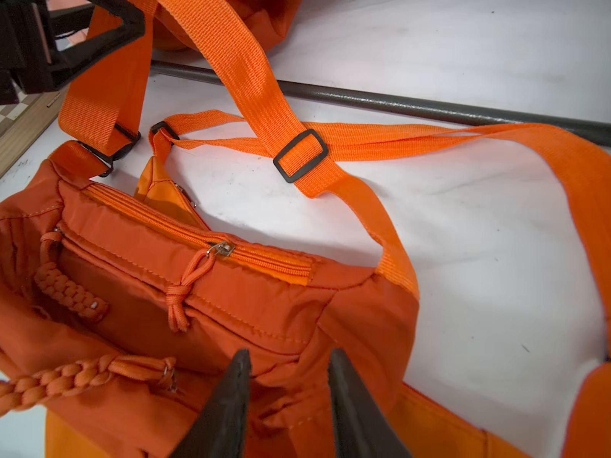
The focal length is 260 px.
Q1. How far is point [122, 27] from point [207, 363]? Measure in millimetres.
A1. Estimated: 228 mm.

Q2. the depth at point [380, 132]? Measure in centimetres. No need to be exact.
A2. 21 cm from the camera.

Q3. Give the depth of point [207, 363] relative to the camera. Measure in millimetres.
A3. Depth: 160 mm.

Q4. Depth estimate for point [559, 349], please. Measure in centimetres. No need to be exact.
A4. Around 15 cm.

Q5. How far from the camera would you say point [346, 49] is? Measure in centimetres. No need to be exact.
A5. The depth is 27 cm.

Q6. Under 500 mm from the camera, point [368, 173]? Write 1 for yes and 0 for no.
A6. 1

